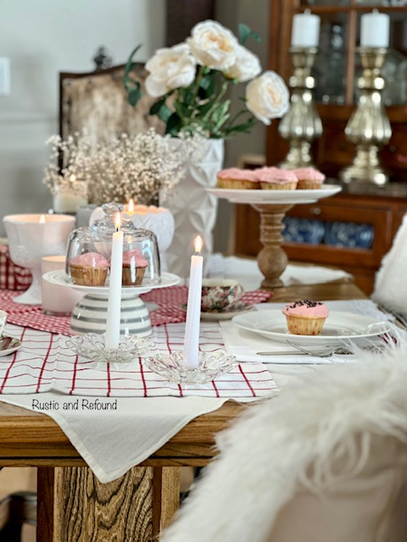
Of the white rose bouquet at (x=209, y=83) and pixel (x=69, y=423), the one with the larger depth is the white rose bouquet at (x=209, y=83).
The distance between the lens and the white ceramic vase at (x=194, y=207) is 9.0 feet.
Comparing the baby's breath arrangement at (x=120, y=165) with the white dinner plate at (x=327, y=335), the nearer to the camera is the white dinner plate.
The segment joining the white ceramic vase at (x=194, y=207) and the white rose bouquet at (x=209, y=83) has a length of 0.9 feet.
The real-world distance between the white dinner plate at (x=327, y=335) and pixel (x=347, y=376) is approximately 2.0 feet.
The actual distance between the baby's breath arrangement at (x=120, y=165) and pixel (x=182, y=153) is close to 0.5 feet.
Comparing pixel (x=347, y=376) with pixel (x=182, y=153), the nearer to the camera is pixel (x=347, y=376).
